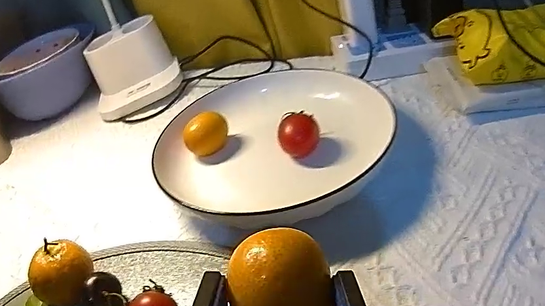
Prompt: If the fingers spread to 2 cm, is the tomato at 299,133 too wide for them? Format: JSON
Response: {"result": true}

Prompt: Is the tomato at 299,133 sitting left or right of the yellow bag at 495,53 in the photo? Format: JSON
Response: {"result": "left"}

Prompt: So in this shot, is the bowl at 41,80 right or left of the yellow bag at 495,53? Format: JSON
Response: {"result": "left"}

